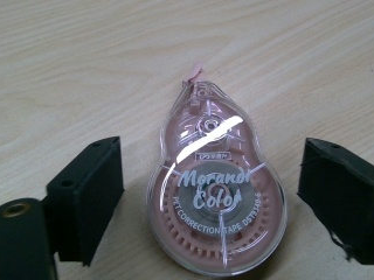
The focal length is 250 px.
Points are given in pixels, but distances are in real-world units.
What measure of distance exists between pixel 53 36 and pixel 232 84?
0.373 ft

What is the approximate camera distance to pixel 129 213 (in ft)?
0.340

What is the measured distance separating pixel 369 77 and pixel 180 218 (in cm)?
13.5

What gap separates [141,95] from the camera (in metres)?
0.134

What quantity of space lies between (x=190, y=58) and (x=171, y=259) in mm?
108

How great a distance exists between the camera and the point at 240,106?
0.426ft

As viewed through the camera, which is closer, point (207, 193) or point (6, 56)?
point (207, 193)

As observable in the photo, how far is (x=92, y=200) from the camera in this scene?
71 millimetres

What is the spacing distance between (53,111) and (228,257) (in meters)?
0.107

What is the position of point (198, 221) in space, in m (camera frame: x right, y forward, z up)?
(0.004, 0.088, -0.029)

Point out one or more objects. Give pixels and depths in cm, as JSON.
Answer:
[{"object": "tape", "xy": [215, 193], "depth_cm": 9.1}]

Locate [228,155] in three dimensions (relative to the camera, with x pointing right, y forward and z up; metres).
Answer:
(0.016, 0.100, -0.006)

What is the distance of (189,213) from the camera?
8.9 centimetres

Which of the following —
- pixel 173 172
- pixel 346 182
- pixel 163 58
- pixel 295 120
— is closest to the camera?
pixel 346 182

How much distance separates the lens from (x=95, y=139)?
0.121 metres

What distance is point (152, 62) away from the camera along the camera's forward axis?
14.6 cm

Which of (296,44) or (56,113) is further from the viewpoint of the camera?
(296,44)

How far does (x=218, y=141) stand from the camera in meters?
0.104
